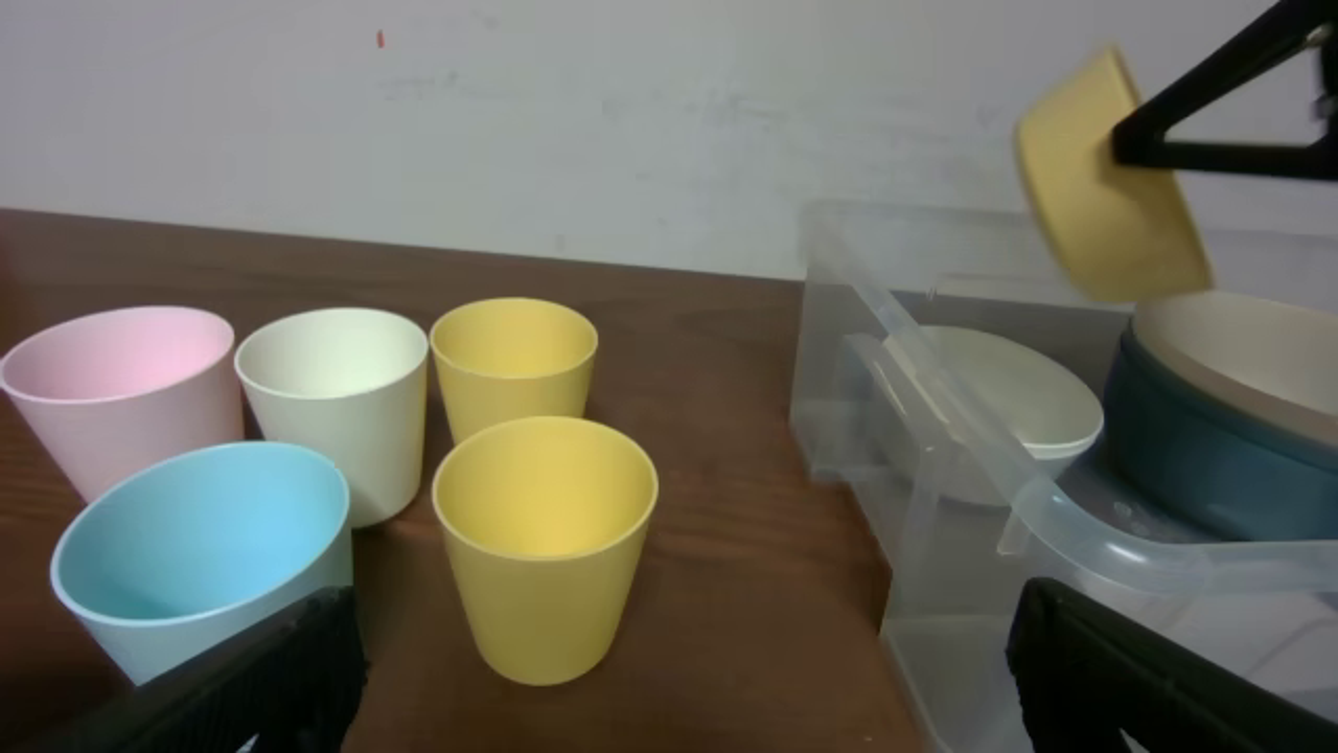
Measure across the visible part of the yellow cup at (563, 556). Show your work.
Actual size ~ 9.7 cm
Edges: (525, 419), (594, 663)
Apparent size = sqrt((594 - 525)**2 + (663 - 419)**2) = 254 px
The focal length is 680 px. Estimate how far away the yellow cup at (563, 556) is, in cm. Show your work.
Distance from the camera = focal length * actual size / apparent size = 680 * 9.7 / 254 = 26.0 cm
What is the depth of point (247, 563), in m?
0.25
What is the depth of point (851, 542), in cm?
34.7
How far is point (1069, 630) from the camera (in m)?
0.08
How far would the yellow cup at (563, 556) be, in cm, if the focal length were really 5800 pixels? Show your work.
Distance from the camera = focal length * actual size / apparent size = 5800 * 9.7 / 254 = 221.5 cm
